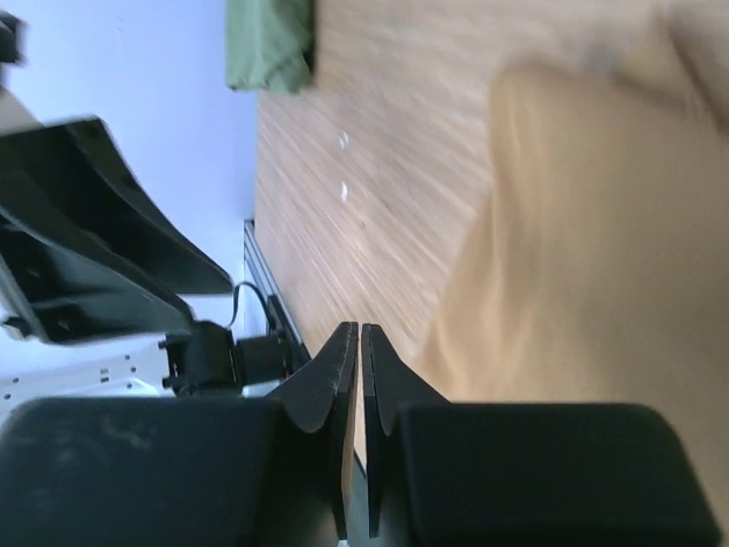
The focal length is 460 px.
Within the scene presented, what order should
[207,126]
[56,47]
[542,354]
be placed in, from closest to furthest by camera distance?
[542,354] < [56,47] < [207,126]

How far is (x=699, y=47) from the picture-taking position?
0.132 metres

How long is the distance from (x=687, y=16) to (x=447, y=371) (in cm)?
16.5

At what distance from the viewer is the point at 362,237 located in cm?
36.6

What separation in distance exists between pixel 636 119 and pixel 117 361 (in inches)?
21.00

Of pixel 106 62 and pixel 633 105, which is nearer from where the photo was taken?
pixel 633 105

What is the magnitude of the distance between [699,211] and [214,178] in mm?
731

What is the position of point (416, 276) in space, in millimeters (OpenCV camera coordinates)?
(34, 2, 297)

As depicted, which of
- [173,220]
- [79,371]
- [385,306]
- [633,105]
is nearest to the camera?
[633,105]

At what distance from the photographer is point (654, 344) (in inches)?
5.32

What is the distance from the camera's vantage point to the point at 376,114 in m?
0.323

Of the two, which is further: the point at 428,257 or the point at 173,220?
the point at 173,220

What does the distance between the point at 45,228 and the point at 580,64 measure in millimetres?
231

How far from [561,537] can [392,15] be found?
0.317 meters

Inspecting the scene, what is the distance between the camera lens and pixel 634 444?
3.2cm

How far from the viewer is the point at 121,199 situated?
23.0 centimetres

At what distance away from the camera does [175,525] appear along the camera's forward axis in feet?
0.096

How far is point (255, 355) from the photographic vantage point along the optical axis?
1.830 feet

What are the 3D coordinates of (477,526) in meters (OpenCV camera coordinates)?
(0.007, 0.016, 0.029)

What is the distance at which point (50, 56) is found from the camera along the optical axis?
581 mm

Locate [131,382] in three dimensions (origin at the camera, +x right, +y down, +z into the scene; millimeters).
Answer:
(-254, 119, 492)

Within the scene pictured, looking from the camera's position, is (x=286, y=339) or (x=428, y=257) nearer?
(x=428, y=257)

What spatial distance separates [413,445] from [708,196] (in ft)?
0.414
